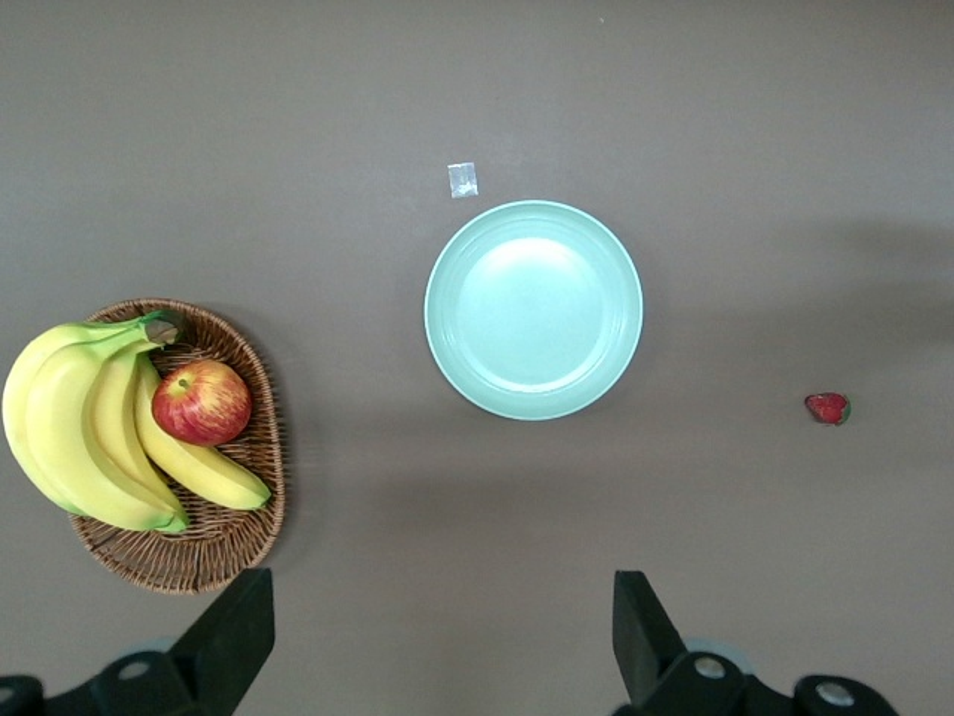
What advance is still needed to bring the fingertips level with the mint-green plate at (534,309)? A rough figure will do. 15 inches
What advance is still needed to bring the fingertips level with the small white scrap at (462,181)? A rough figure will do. 15 inches
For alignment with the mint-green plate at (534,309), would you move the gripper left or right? right
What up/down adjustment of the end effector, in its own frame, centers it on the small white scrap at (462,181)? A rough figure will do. 8 inches up
